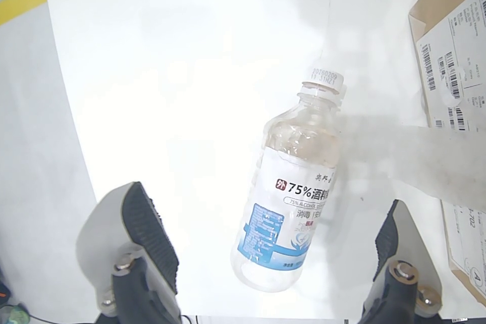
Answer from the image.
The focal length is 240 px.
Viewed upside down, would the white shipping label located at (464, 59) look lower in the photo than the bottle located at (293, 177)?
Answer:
Yes
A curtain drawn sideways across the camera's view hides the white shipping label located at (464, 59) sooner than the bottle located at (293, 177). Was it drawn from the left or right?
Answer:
Right
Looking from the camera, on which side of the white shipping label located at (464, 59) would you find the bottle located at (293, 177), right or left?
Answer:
Left
